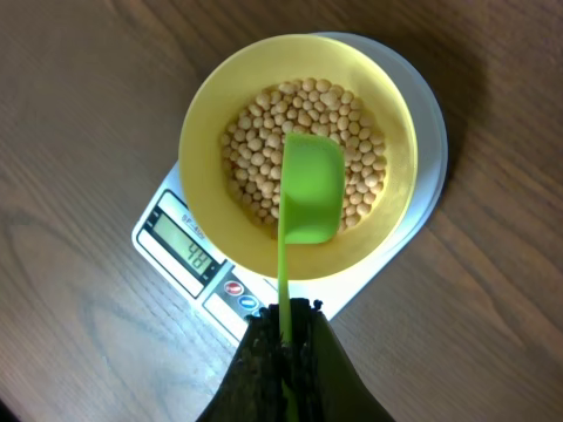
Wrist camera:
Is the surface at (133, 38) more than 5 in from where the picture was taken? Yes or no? Yes.
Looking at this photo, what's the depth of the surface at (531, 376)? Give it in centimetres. 24.5 cm.
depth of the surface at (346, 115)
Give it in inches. 8.3 in.
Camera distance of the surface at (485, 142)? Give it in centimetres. 23.6 cm.
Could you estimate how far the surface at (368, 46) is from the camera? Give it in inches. 8.5 in.
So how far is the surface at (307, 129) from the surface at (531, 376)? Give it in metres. 0.214 m.
